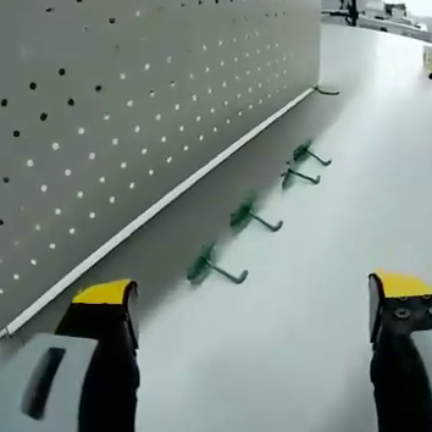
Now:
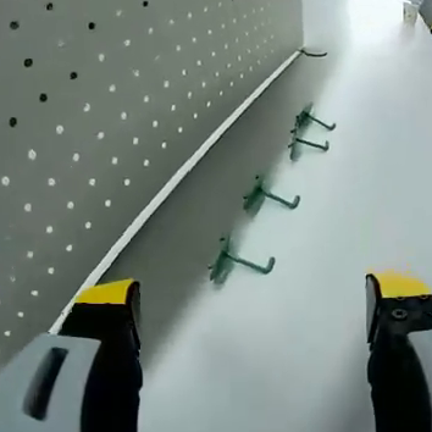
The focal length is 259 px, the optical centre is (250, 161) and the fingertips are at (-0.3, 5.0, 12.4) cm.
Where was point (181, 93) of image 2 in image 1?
[190, 116]
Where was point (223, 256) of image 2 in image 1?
[202, 262]
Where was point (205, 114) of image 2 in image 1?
[211, 138]
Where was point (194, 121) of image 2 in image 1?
[199, 143]
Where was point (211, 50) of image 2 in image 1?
[223, 80]
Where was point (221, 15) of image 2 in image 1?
[235, 49]
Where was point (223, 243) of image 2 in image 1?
[204, 250]
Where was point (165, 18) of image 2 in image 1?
[182, 48]
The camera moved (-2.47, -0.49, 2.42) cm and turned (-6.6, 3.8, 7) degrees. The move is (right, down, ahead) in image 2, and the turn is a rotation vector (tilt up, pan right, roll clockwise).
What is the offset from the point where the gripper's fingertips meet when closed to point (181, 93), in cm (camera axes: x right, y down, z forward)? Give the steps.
Same point in image 1: (190, 116)
Lens distortion: too large to triangulate
Depth ≈ 24.0 cm
Right of the camera ≈ -6.8 cm
Down from the camera ≈ -6.7 cm
Offset = (right, down, depth) - fingertips = (-6.8, -6.7, 24.0) - (-0.3, 5.0, 12.4) = (-6.5, -11.7, 11.6) cm
Between the fingers? no
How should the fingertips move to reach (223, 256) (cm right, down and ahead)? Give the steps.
Same point in image 1: (202, 262)
Lens distortion: small
Corrected for the turn = (202, 262) rotated by (6.6, -3.8, -7) degrees = (197, 236)
Parallax in x = 197 - 223 = -26 px
Pixels from centre = 197 - 250 = -53 px
Depth = (focal length · move right - pixels from centre · move ahead) / parallax = (259 · (-2.47) - (-53) · 2.42) / (-26) = (-639.73 - (-128.26)) / (-26) = -511.47 / (-26) = 19.7 cm
Right of the camera ≈ -2.2 cm
Down from the camera ≈ 7.6 cm
Offset = (right, down, depth) - fingertips = (-2.2, 7.6, 19.7) - (-0.3, 5.0, 12.4) = (-1.9, 2.6, 7.3) cm
Between the fingers? no
